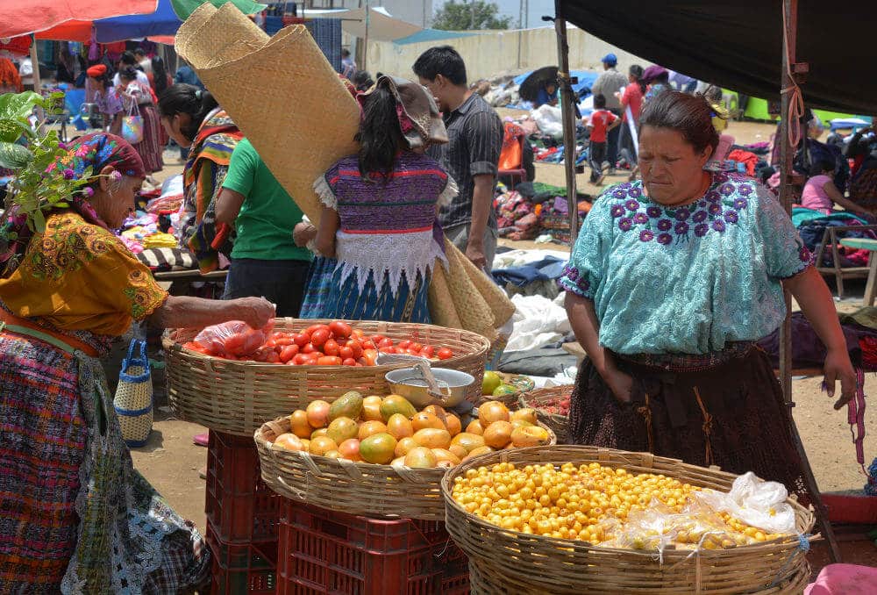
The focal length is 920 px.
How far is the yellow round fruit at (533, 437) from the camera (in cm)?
265.0
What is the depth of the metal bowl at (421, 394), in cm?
294.1
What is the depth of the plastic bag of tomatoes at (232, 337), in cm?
316.6
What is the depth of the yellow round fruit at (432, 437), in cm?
261.9
